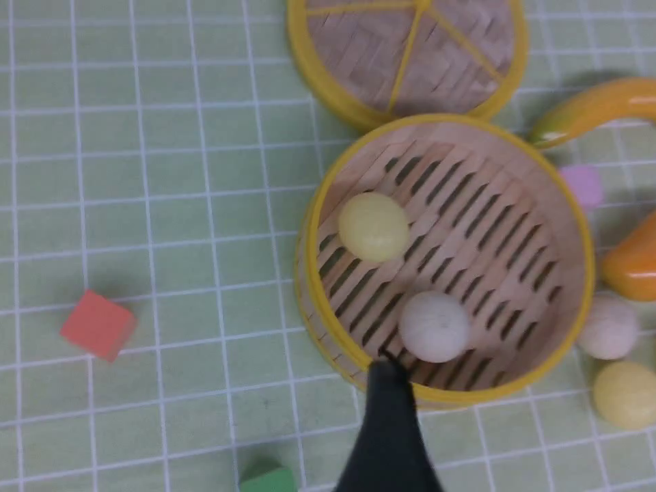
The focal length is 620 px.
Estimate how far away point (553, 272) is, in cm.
49.5
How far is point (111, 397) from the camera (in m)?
0.441
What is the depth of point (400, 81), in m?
0.516
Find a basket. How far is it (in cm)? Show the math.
Pixel: (499, 250)
Edge pixels: (305, 220), (588, 303)
Span in pixels = √((588 - 305)² + (303 - 220)²) = 295 px
Real span ≈ 21.8 cm
Distance = focal length × real span / span in pixels = 620 × 21.8 / 295 = 45.8 cm
